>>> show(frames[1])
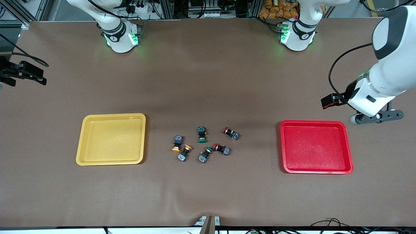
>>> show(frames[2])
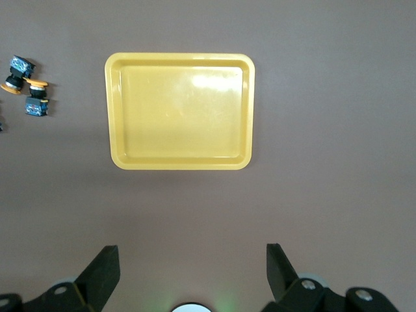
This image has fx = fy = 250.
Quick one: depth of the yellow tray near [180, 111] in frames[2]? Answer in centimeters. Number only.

60.1

